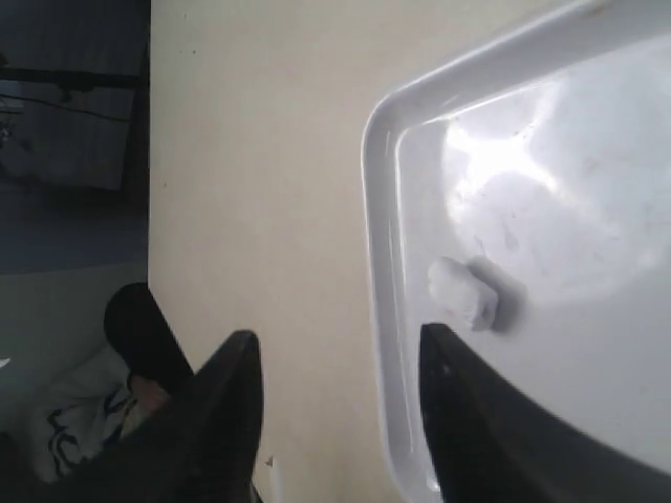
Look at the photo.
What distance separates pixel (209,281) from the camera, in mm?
510 mm or so.
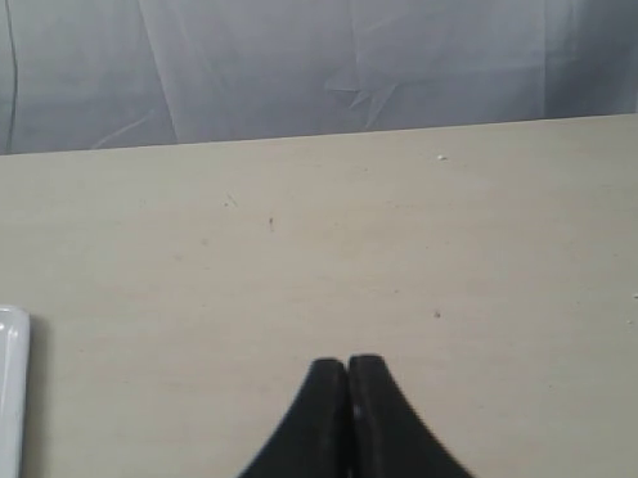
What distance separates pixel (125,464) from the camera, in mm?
332 mm or so.
